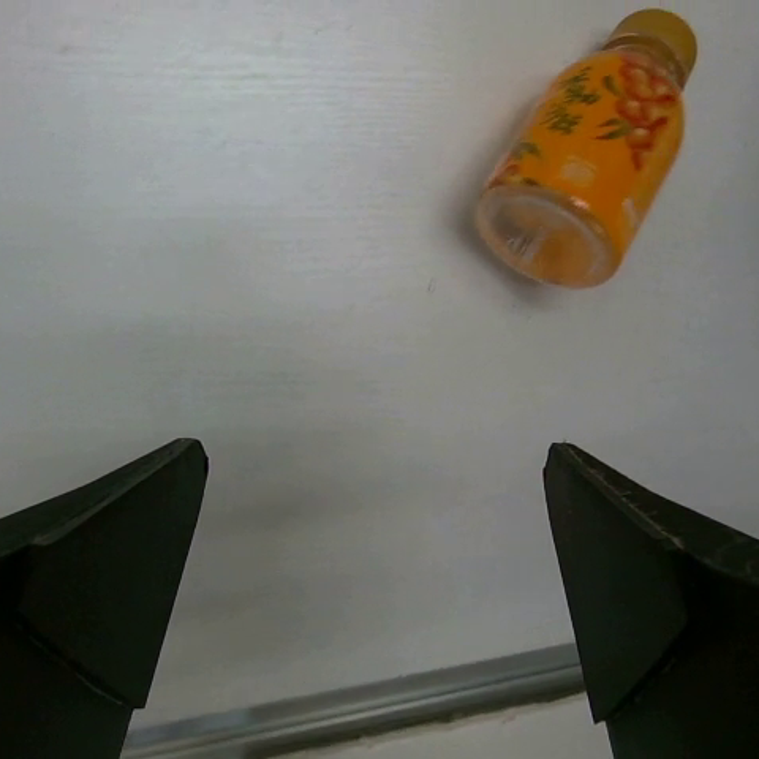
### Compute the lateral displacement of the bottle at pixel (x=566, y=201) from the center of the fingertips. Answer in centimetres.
Approximately 6.8cm right.

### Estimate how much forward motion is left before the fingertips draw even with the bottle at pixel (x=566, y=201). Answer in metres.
Around 0.117m to go.

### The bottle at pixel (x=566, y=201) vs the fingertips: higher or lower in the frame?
In the frame, the bottle at pixel (x=566, y=201) appears higher than the fingertips.

